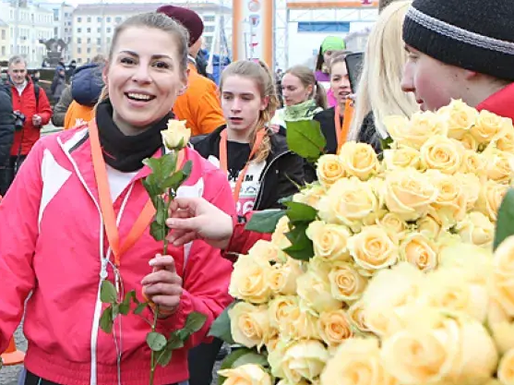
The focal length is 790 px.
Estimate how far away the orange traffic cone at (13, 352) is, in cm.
523.4
